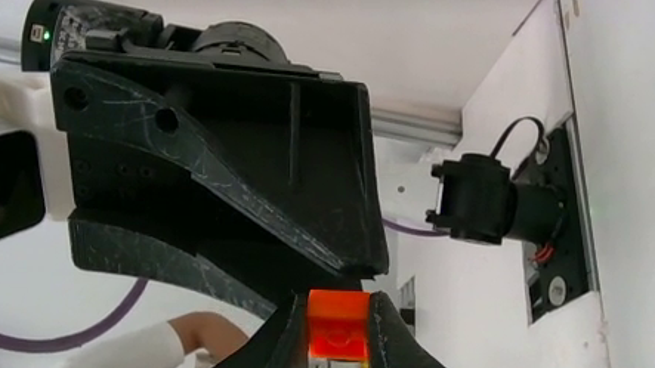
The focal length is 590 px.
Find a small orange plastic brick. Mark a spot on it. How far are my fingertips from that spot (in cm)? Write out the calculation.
Where the fingertips would meet: at (340, 304), depth ≈ 14.9 cm
Small orange plastic brick: at (336, 312), depth ≈ 14.3 cm
Forward = object depth - fingertip depth = 14.3 - 14.9 = -0.6 cm
Right of the fingertips ≈ -0.1 cm
Down from the fingertips ≈ 0.1 cm
Straight-line distance = sqrt(forward^2 + right^2 + down^2) = sqrt((-0.6)^2 + (-0.1)^2 + 0.1^2) = 0.6 cm
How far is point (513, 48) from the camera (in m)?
0.80
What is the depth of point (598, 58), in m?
0.60
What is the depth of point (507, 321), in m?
0.71
